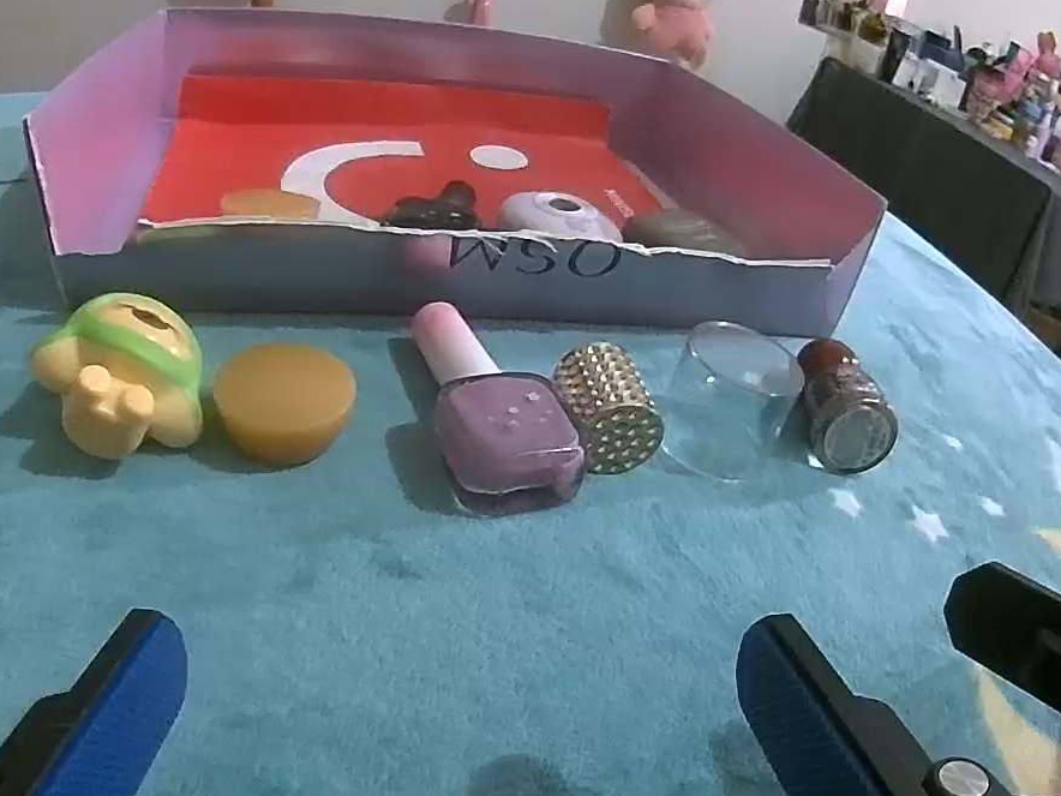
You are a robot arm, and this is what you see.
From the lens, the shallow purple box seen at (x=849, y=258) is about 10.6 in away.
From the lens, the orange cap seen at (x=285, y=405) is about 7.2 in away.
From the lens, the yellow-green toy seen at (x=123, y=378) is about 6.5 in away.
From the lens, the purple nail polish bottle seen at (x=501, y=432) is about 7.3 in away.
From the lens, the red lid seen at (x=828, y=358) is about 9.5 in away.
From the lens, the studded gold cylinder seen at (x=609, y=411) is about 7.7 in away.
